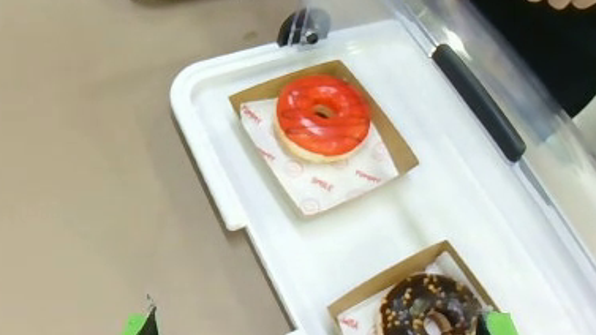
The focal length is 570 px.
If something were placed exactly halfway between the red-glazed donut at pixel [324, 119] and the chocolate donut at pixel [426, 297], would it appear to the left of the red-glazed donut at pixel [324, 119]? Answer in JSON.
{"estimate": "no"}
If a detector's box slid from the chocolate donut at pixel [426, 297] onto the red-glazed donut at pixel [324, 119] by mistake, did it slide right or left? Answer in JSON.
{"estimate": "left"}
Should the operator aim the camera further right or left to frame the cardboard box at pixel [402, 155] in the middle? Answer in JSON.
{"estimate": "right"}
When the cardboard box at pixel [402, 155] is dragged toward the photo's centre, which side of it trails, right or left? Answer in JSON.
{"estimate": "right"}
